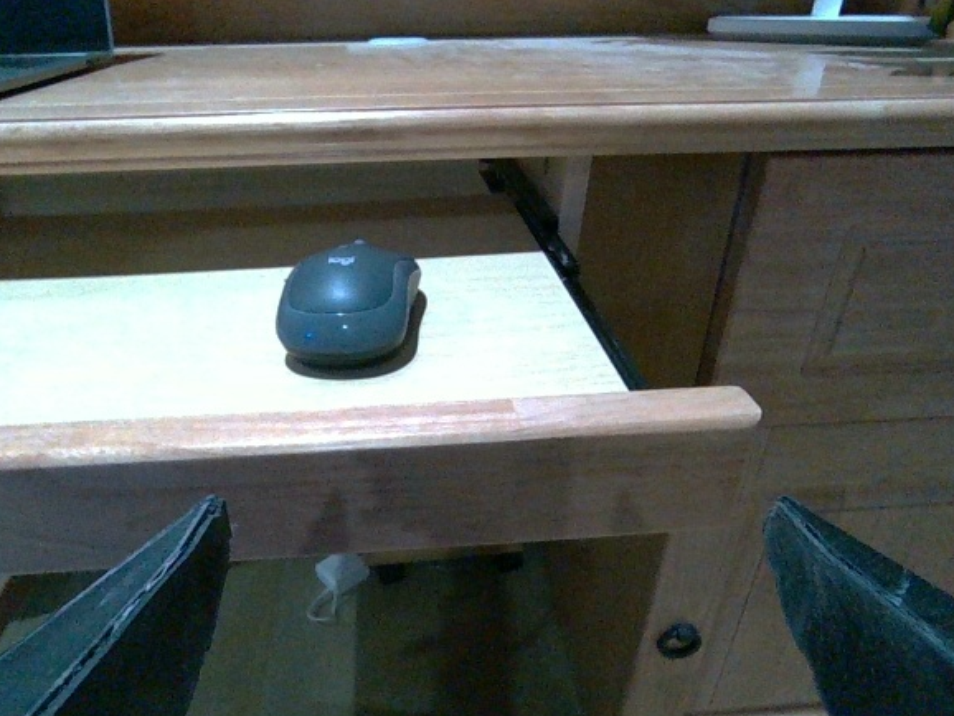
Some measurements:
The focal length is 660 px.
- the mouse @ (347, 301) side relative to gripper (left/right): Left.
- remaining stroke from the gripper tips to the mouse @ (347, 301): 168mm.
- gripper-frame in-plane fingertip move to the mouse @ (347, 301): Left 45mm, down 37mm.
